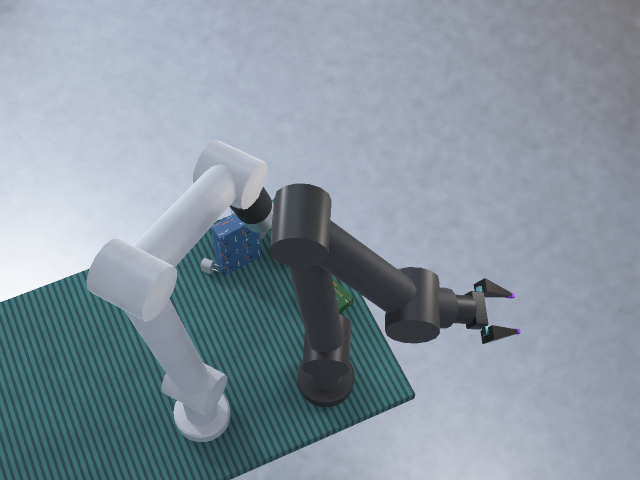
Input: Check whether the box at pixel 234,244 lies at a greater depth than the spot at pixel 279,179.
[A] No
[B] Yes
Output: A
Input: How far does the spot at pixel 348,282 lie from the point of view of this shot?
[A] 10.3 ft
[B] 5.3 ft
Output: B
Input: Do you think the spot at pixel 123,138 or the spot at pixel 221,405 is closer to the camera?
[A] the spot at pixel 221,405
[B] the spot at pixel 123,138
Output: A
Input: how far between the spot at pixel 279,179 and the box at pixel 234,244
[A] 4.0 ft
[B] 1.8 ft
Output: A
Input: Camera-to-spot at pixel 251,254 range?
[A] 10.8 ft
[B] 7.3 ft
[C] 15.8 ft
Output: B
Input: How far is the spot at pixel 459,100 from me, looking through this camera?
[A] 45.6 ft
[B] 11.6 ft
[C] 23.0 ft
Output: B
